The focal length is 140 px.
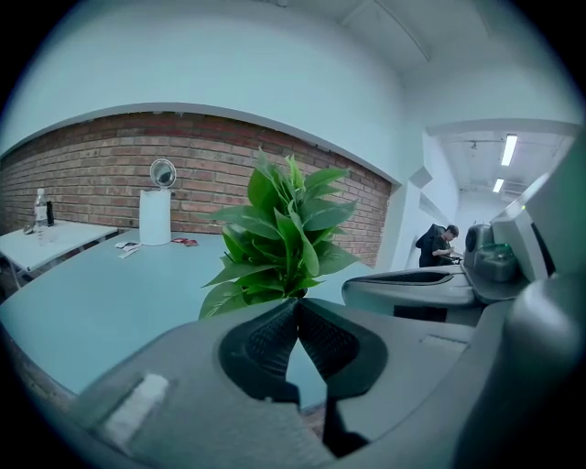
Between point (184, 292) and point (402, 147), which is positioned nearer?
point (184, 292)

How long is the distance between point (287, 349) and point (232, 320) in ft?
0.164

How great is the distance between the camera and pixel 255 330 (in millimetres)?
62

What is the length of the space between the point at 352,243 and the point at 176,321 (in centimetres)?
124.9

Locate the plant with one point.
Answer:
(275, 230)

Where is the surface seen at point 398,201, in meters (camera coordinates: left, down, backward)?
(-1.078, -0.324, -1.206)

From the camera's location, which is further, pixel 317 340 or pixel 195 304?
pixel 195 304

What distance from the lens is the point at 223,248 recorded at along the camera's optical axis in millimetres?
533

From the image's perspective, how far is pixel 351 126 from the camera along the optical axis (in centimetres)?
78.0

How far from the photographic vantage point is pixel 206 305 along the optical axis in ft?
0.444

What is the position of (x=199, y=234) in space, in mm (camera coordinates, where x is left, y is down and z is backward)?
(496, 13, -642)

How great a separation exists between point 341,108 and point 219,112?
767mm

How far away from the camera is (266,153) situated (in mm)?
731

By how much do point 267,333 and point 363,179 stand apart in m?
1.295

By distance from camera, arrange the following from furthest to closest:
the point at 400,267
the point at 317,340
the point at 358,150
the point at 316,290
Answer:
the point at 400,267 > the point at 358,150 > the point at 316,290 > the point at 317,340

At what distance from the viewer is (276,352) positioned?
73 millimetres

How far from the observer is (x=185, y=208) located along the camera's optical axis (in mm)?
619

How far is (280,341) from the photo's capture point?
0.259 feet
